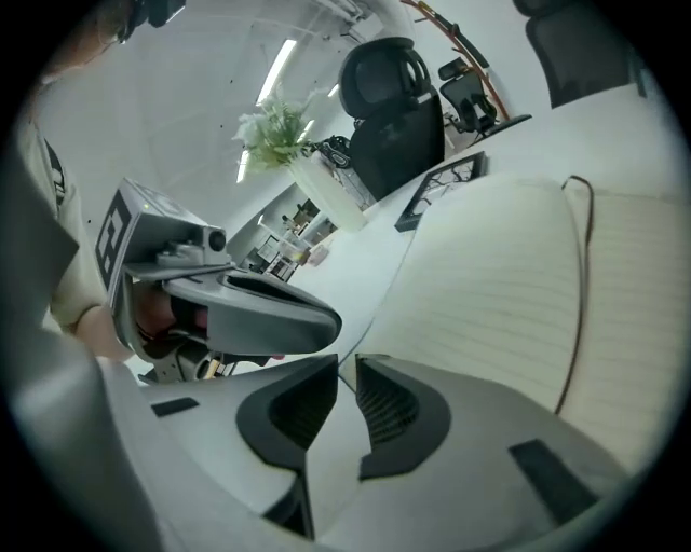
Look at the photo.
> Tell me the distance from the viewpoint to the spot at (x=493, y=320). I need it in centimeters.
7.7 cm or so.
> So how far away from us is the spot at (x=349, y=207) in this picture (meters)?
It's about 0.336 m away.
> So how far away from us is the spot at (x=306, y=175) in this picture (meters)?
About 0.293 m.
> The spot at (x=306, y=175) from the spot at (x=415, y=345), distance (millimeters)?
Roughly 339 mm.
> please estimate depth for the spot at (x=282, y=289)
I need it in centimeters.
That's 10.6 cm.
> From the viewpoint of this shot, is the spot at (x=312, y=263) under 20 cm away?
no
